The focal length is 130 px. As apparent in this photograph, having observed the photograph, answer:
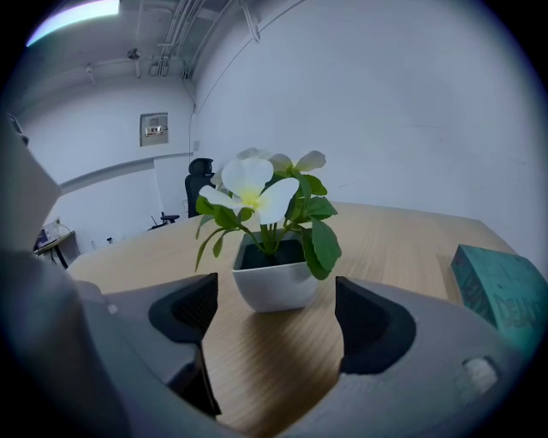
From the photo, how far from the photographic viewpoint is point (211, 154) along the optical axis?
142.8 centimetres

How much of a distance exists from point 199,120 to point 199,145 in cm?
40.0

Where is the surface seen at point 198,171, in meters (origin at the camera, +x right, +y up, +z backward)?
(-0.723, 0.430, -1.108)

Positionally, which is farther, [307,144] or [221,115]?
[221,115]

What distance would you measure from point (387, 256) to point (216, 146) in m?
1.646

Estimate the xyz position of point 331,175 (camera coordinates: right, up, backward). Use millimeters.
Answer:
(265, 184, -548)

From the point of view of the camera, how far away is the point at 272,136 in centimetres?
72.4

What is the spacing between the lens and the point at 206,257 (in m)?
0.219

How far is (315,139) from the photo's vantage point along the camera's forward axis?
547mm

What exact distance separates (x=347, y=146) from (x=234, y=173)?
567mm

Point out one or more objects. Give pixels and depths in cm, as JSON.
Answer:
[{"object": "potted plant", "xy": [272, 278], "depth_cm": 9.2}]

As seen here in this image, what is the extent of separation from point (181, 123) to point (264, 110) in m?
1.825

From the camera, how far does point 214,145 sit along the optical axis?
1.322 meters

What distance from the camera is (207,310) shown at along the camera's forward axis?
0.064m

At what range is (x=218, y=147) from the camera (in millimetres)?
1258

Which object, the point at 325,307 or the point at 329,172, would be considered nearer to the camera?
the point at 325,307

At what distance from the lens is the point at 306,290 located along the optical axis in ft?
0.334

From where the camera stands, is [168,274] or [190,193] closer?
[168,274]
